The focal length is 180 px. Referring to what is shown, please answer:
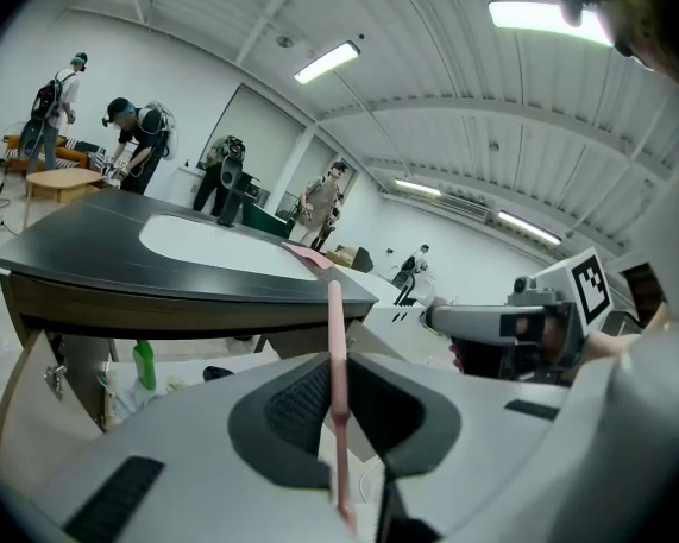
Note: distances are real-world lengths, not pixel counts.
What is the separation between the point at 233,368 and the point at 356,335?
1.734 ft

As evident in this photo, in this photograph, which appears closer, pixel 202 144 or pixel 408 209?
pixel 202 144

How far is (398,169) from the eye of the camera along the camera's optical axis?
12.004 feet

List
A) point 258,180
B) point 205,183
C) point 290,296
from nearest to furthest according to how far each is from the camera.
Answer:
point 290,296, point 205,183, point 258,180

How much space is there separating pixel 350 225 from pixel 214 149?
382.5 cm

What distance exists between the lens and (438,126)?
6.461ft

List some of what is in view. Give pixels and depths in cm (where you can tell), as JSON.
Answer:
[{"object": "green bottle", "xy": [142, 365]}, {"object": "stick", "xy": [334, 333], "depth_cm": 12.7}]

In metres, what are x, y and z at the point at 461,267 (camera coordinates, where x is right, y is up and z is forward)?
(2.892, 0.072, 3.825)

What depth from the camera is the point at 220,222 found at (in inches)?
20.10

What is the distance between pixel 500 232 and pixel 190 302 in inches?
191.62

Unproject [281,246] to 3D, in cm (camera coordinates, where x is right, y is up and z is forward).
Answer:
(-22.0, 9.4, 65.6)

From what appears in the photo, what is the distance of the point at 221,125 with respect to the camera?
7.445 feet

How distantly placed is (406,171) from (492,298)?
339.5 centimetres

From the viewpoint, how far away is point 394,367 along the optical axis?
0.086 meters

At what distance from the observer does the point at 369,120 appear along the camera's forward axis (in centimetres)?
257.4

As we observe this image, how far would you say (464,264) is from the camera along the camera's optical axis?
380.4 centimetres

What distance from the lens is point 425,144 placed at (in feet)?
8.387

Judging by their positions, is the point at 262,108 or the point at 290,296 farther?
the point at 262,108
